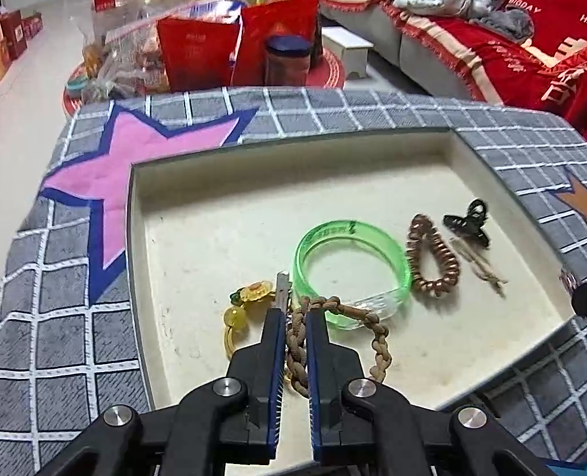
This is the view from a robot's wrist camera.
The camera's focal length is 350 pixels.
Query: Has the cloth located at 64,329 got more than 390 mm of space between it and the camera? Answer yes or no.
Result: no
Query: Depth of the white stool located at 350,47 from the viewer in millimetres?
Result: The white stool located at 350,47 lies at roughly 1476 mm from the camera.
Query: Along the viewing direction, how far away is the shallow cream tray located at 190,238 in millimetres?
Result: In this image, the depth of the shallow cream tray located at 190,238 is roughly 235 mm.
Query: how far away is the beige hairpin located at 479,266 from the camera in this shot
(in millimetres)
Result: Measured from the camera, the beige hairpin located at 479,266 is 242 mm away.
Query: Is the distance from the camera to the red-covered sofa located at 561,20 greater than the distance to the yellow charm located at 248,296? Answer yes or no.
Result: yes
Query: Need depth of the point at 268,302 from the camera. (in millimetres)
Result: The depth of the point at 268,302 is 207 mm.
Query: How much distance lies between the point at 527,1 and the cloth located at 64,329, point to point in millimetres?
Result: The Euclidean distance from the point at 527,1 to the cloth located at 64,329 measures 2013 mm.
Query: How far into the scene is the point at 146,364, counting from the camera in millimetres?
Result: The depth at the point at 146,364 is 150 mm.
